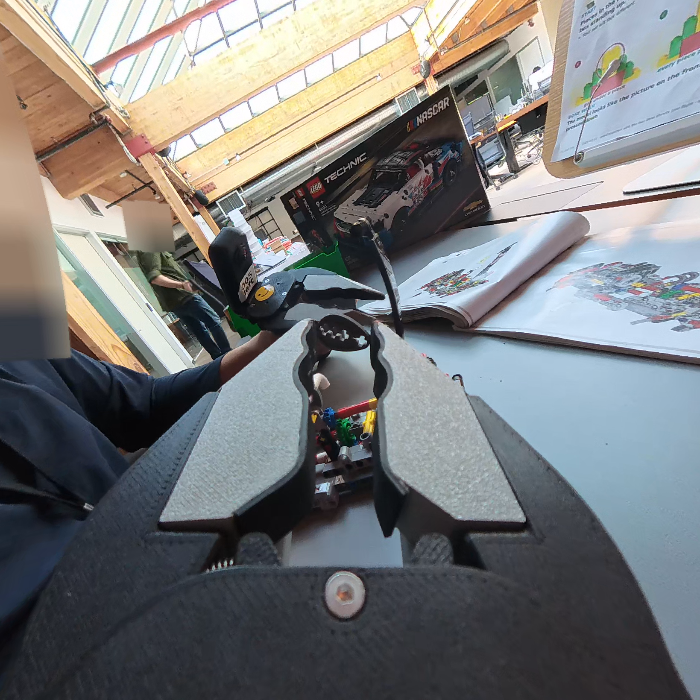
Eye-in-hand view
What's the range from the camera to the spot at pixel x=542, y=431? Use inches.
7.8 in.

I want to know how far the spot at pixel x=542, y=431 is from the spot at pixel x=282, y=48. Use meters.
Straight line: 6.472 m.

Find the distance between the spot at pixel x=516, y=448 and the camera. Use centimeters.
7.9 cm, roughly.

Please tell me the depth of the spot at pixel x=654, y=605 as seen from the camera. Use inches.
It's about 4.5 in away.

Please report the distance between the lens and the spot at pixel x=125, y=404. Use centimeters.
Estimated at 46.2 cm.

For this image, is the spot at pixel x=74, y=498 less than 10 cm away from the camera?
no

